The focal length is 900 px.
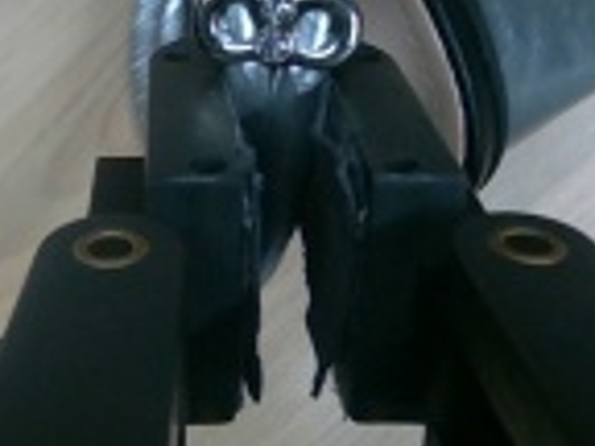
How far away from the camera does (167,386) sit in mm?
64

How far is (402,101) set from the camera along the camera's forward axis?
0.329 ft

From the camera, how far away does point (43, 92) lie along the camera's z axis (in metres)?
0.187

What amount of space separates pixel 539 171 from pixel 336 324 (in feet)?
0.418

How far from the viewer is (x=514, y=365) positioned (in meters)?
0.070

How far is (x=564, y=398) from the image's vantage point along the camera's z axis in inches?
2.55

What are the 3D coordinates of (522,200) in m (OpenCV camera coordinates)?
(0.050, -0.006, 0.209)

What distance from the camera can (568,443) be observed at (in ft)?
0.203

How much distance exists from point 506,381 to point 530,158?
5.68 inches

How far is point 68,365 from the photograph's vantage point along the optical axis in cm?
6.5

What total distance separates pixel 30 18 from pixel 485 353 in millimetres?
142

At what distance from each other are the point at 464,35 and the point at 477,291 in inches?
2.76

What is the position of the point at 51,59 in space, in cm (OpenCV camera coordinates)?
(-5.3, -3.5, 18.7)

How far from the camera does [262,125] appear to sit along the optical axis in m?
0.111

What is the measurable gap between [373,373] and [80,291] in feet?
0.109

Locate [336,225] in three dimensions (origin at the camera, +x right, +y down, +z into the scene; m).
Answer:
(0.004, 0.000, 0.096)

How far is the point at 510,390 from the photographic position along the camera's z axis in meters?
0.071
